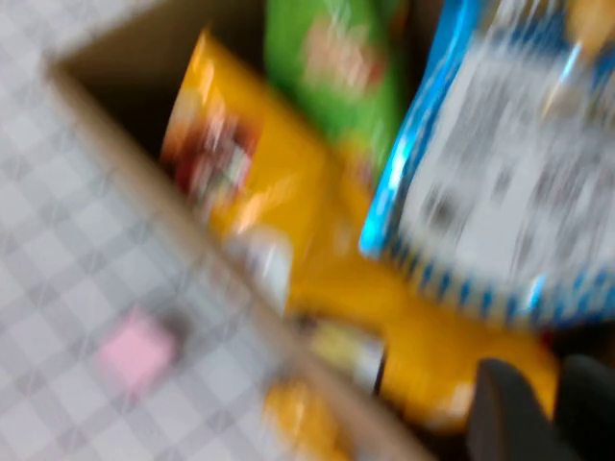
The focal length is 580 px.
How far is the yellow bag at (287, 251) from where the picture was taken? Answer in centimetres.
29.1 centimetres
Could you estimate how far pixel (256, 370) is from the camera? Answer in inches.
16.1 inches
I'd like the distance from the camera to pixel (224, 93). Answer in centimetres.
30.6 centimetres
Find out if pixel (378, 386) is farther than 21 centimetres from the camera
Yes
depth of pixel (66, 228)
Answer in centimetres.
41.2 centimetres
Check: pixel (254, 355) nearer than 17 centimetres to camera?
No
